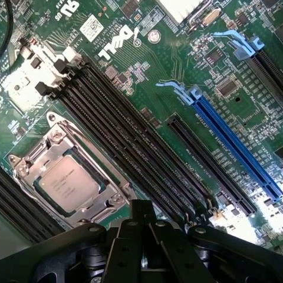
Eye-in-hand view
For this image, determine the depth of the cpu at 68,185.
Options: 18.4 cm | 35.8 cm
=> 18.4 cm
What's the as-the-crow-flies distance from the spot at 246,189 to the cpu at 68,185?
Options: 13.7 cm | 6.6 cm
=> 13.7 cm
Is the spot at 27,145 or is the green motherboard at 169,76 the farther one from the camera?
Options: the spot at 27,145 | the green motherboard at 169,76
=> the spot at 27,145
From the camera's point of view, is the spot at 219,72 or the spot at 223,192 farther away?
Options: the spot at 223,192 | the spot at 219,72
=> the spot at 223,192
How far is the green motherboard at 169,76 to the spot at 258,190?
Options: 17.4 cm | 10.5 cm | 6.3 cm
=> 10.5 cm
camera to the spot at 258,190 distance pls
Options: 17.4 cm | 31.0 cm
=> 17.4 cm
What's the distance to the spot at 246,189 from the camera position?
Options: 11.4 cm | 17.5 cm | 4.9 cm | 7.5 cm
=> 17.5 cm
